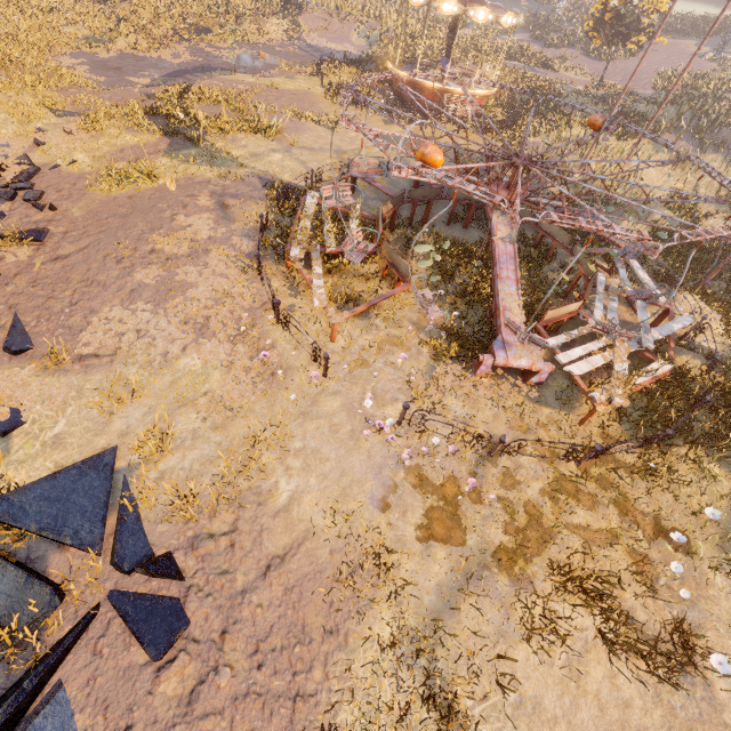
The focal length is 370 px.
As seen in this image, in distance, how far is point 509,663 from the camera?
17.7 ft

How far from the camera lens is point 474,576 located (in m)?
6.09

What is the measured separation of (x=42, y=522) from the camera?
18.3 ft

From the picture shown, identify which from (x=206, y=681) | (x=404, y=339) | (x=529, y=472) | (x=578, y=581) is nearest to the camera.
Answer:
(x=206, y=681)

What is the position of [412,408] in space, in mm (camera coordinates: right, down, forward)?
(1047, 946, 8070)

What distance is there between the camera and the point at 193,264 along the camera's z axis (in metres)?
10.1

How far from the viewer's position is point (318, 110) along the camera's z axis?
811 inches

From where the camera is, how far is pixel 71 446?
22.2 feet

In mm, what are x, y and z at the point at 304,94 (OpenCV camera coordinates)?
(-3660, -16247, 21891)

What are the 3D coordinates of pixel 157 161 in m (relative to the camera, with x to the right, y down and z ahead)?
(-7.85, -7.68, 13.77)

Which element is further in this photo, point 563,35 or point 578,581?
point 563,35

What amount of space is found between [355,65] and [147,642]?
31574mm

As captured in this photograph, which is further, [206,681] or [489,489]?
[489,489]

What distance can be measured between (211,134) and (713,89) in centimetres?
4063

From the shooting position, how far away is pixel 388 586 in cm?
589

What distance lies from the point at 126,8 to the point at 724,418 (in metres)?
40.3

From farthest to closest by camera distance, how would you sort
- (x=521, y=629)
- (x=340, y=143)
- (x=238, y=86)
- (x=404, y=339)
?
1. (x=238, y=86)
2. (x=340, y=143)
3. (x=404, y=339)
4. (x=521, y=629)

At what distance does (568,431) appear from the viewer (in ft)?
27.7

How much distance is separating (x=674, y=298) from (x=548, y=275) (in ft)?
13.5

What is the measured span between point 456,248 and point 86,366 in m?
11.0

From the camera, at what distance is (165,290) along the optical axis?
926 centimetres

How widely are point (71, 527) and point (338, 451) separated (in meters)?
4.38
